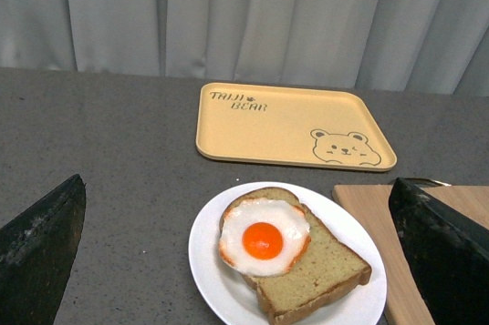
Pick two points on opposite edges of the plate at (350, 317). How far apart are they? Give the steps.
Actual size ≈ 20.2 cm
Edges: (189, 258), (380, 258)
Apparent size = 380 - 189 = 191 px
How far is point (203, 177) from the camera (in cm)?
50.9
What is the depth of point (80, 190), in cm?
9.6
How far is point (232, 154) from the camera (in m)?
0.554
